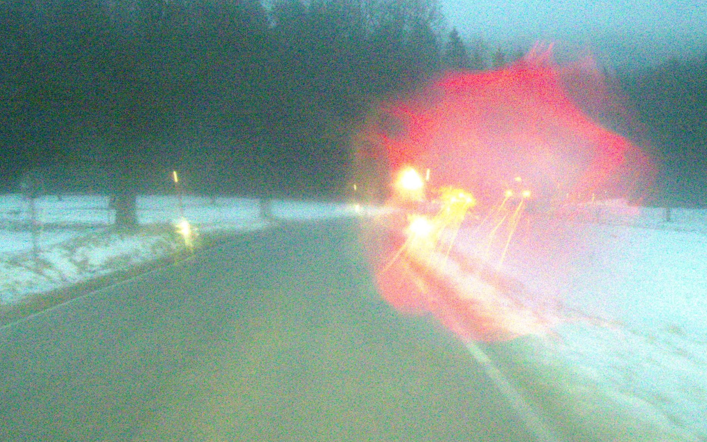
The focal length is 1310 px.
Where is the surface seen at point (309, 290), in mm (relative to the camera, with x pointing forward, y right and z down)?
(19141, -642, 1010)

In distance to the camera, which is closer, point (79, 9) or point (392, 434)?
point (392, 434)

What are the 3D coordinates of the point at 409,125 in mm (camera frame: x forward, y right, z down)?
(56747, 2447, -4135)

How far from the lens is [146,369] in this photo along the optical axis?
10.9 metres

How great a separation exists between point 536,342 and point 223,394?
16.3 feet

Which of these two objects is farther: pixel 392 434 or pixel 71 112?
pixel 71 112

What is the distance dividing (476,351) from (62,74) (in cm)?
3266

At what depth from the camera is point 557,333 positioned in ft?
47.4

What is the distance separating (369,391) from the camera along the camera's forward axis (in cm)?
1002

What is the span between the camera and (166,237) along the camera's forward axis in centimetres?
3781

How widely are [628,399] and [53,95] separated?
35.0m

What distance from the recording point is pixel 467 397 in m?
9.83

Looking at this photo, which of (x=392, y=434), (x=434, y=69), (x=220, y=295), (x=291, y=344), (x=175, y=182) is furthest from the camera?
(x=434, y=69)

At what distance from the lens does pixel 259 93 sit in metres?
76.1

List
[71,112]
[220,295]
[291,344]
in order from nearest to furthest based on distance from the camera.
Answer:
[291,344], [220,295], [71,112]

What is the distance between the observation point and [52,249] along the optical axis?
2985 centimetres

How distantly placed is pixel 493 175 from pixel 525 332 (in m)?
42.4

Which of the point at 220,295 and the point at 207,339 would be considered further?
the point at 220,295

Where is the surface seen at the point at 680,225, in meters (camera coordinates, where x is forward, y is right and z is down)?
(6.32, 1.58, 0.02)

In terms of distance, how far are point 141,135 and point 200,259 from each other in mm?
8662

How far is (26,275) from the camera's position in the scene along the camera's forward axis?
25184mm

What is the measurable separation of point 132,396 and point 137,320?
5.94 m

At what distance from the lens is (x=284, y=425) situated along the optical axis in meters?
8.60
